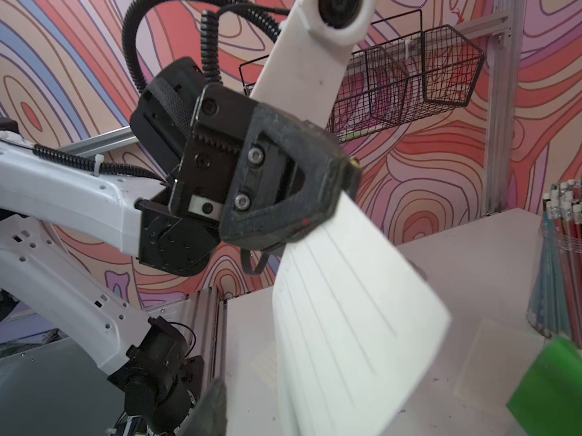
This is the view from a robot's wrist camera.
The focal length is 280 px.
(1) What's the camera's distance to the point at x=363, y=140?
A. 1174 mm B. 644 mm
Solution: B.
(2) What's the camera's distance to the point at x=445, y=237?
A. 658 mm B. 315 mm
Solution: A.
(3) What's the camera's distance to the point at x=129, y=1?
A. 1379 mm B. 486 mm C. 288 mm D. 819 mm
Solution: B.
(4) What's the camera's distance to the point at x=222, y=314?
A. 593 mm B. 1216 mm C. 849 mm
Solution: A.
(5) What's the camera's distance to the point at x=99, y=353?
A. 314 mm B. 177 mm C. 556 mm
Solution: A.
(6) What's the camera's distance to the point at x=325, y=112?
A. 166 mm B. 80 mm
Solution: A.
